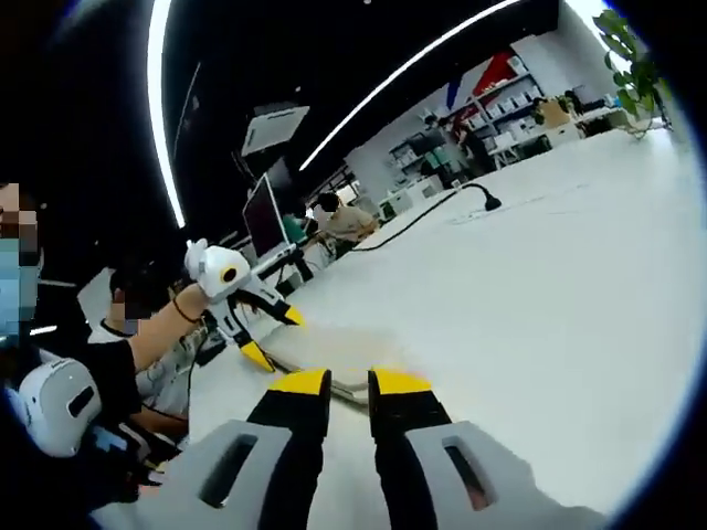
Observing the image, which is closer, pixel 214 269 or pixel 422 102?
pixel 214 269

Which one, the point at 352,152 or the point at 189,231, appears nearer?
the point at 189,231

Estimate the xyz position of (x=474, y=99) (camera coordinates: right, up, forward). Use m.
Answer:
(2.327, 3.096, 3.098)

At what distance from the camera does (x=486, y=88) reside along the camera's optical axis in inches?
112.00

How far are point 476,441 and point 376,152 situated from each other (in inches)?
218.07

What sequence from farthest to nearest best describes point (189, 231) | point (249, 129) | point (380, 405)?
point (189, 231), point (249, 129), point (380, 405)

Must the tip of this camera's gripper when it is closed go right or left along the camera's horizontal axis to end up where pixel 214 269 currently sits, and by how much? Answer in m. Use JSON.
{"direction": "left", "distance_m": 0.183}

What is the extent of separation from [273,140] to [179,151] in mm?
1425

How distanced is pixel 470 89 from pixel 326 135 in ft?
9.867

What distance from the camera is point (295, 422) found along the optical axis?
65mm

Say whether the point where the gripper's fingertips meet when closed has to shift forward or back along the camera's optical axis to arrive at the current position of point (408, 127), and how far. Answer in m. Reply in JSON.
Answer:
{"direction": "forward", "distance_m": 4.214}

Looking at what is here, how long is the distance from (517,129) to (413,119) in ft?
9.557

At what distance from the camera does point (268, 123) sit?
2520 mm

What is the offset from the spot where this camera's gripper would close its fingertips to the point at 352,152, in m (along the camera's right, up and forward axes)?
(0.048, 2.733, 5.011)

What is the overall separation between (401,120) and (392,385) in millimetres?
5461

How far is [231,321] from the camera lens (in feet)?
1.000

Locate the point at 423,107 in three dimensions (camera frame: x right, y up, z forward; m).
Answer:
(1.534, 3.296, 3.910)

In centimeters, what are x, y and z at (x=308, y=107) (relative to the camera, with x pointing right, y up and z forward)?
(-57.2, 215.9, 264.3)

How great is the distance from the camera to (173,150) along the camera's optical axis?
203.5 cm

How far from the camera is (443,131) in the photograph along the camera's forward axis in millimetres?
3125

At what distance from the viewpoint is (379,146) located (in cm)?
480.9

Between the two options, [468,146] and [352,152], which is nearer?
[468,146]

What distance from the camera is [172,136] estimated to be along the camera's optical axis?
180.6 centimetres

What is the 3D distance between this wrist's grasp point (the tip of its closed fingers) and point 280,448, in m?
0.084

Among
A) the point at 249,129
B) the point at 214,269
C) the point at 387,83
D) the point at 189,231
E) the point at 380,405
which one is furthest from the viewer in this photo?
the point at 189,231

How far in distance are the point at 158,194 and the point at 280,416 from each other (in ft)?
13.270

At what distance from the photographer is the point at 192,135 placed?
2039mm
